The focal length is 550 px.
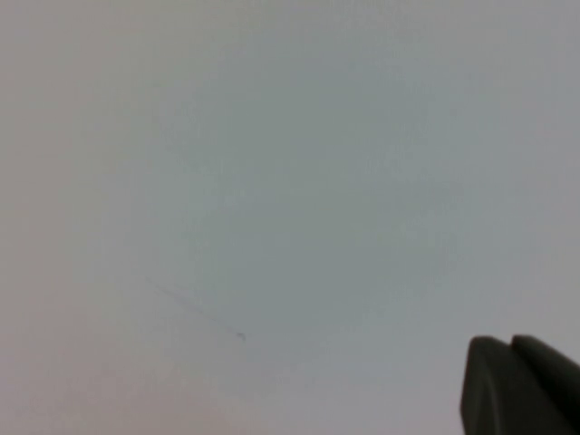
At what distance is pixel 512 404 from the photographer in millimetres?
87

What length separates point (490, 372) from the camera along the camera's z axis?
0.324 feet

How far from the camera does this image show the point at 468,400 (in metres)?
0.114

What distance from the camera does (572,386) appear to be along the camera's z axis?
93 mm

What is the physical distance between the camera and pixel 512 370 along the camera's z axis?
0.320 feet

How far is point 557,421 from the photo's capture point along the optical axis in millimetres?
82

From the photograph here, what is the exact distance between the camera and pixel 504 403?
88mm

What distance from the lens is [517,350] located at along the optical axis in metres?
0.107

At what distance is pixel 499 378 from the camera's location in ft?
0.313
